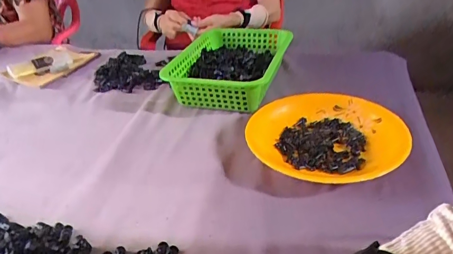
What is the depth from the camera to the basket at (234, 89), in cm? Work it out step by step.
Edge pixels: (159, 70), (277, 73)
Real span across the line of sight ≈ 26.5 cm
Span in pixels = √((277 − 159)² + (73 − 70)²) = 118 px
Focal length ≈ 370 px
Depth = focal length × real span ÷ span in pixels = 370 × 26.5 ÷ 118 = 83.1 cm
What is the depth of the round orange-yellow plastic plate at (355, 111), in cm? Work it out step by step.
Edge pixels: (245, 138), (412, 138)
Real span across the line of sight ≈ 27.5 cm
Span in pixels = 412 − 245 = 167 px
Depth = focal length × real span ÷ span in pixels = 370 × 27.5 ÷ 167 = 60.9 cm
